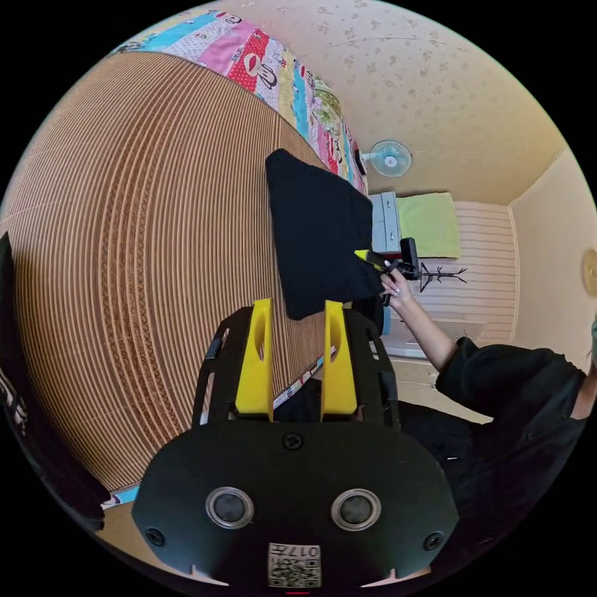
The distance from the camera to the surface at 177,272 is 227 millimetres.
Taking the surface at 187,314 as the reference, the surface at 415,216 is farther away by 1883 millimetres.
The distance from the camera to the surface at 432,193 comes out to 1890 millimetres.
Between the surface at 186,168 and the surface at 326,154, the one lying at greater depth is the surface at 326,154.
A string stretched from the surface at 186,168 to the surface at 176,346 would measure 300 millimetres.
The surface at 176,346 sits 227 millimetres from the camera.
